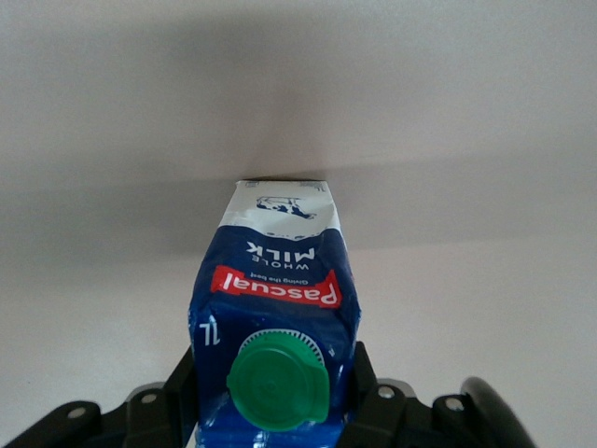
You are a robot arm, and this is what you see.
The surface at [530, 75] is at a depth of 246 mm.
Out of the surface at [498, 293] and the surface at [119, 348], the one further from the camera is the surface at [119, 348].
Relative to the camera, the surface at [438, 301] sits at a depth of 355 mm.
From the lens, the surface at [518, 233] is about 313 mm away.
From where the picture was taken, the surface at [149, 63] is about 248 mm away.
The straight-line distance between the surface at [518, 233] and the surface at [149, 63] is 324 mm.
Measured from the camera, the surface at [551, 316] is 364 mm away.
